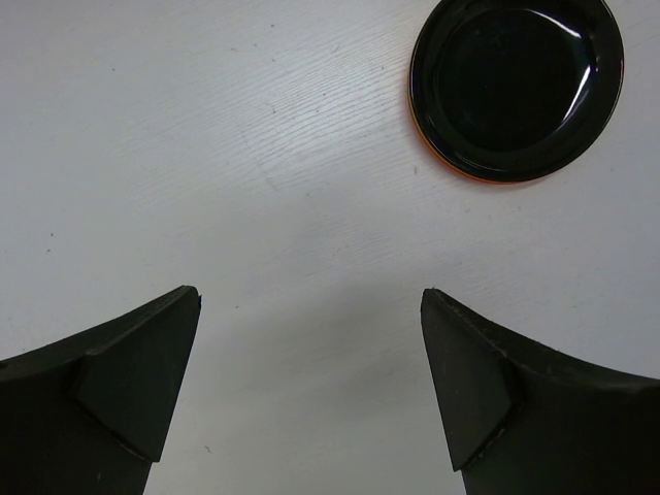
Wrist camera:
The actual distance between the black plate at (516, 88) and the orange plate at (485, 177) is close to 7.1 centimeters.
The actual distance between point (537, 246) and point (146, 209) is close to 33.2 centimeters.
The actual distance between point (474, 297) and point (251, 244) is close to 19.5 centimeters.
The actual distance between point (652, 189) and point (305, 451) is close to 36.8 centimeters.
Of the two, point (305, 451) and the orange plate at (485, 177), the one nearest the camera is the orange plate at (485, 177).
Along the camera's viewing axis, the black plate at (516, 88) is 30.1 centimeters out.
